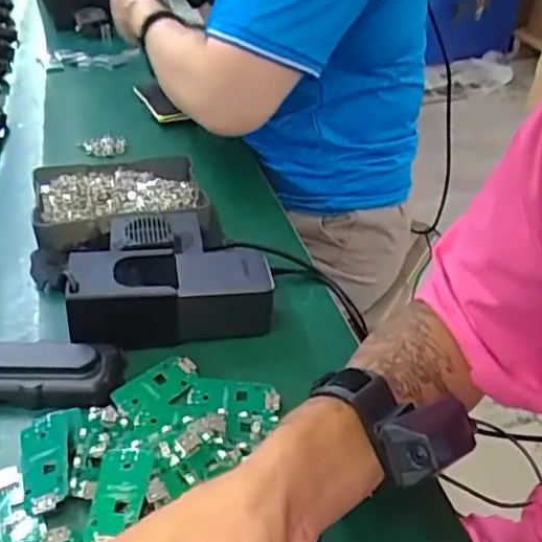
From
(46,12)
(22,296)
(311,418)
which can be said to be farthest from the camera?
(46,12)

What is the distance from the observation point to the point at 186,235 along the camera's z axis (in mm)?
530

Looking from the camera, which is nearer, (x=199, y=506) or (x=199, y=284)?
(x=199, y=506)

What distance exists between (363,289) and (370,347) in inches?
18.52

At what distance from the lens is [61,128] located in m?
0.94

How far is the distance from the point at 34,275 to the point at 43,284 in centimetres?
1.7

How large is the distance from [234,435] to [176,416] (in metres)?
0.04

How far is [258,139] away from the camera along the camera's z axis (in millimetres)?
789

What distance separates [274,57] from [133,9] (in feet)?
0.82

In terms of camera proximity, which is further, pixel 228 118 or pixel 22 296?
pixel 228 118

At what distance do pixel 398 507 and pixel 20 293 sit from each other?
35.6 cm

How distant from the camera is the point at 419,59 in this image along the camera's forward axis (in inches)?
30.62

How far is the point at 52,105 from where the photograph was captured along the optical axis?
0.94 m

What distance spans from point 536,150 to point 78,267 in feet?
1.06

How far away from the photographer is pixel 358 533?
13.82 inches

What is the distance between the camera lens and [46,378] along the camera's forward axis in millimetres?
424

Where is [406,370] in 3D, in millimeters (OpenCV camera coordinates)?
(83, 61, 378)

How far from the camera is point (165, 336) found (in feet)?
1.57

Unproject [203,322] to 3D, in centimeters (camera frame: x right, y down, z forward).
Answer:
(-5.3, 4.0, 48.1)

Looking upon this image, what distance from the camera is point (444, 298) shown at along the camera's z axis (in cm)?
41.8

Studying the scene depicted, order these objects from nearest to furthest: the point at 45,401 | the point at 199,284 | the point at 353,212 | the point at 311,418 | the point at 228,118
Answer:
the point at 311,418 → the point at 45,401 → the point at 199,284 → the point at 228,118 → the point at 353,212

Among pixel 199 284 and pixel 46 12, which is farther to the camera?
pixel 46 12

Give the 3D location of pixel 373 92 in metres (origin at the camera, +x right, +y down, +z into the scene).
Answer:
(0.125, -0.218, 0.757)
